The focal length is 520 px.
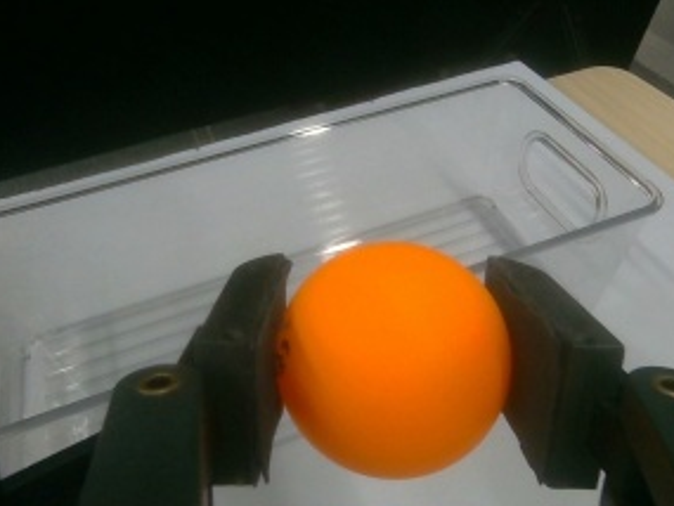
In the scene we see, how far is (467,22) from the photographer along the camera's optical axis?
1309 mm

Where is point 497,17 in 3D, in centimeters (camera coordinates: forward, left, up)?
(131.0, -40.9, 59.8)

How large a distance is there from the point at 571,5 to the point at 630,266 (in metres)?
1.199

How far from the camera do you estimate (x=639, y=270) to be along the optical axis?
0.830 ft

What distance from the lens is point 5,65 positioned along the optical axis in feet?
3.309

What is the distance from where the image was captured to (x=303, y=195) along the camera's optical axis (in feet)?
0.810

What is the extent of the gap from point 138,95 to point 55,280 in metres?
1.090

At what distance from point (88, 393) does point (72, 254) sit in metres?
0.060

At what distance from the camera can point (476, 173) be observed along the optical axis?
0.279 m

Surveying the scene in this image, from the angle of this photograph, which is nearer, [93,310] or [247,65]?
[93,310]

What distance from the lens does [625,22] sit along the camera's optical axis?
1171mm

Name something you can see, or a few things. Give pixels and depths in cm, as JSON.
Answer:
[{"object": "orange ball", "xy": [398, 358], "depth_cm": 6.7}]

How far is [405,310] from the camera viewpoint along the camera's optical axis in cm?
6.9

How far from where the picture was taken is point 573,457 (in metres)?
0.071

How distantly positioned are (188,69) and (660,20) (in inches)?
68.21

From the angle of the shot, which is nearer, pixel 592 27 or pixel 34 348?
pixel 34 348

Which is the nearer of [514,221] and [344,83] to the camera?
[514,221]

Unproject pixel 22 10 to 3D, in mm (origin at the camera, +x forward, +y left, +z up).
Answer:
(929, 569, 438)
